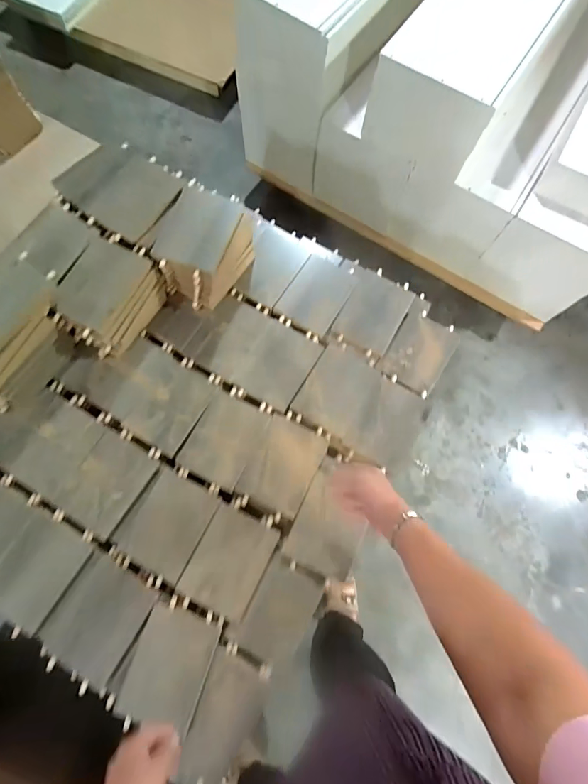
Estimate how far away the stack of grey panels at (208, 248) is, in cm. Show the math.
Edge pixels: (242, 206), (178, 291)
Real span ~ 20.4 cm
Span in the image = sqrt((242 - 178)**2 + (291 - 206)**2) = 106 px
Focal length ~ 400 px
Distance = focal length * real span / span in the image = 400 * 20.4 / 106 = 77.0 cm
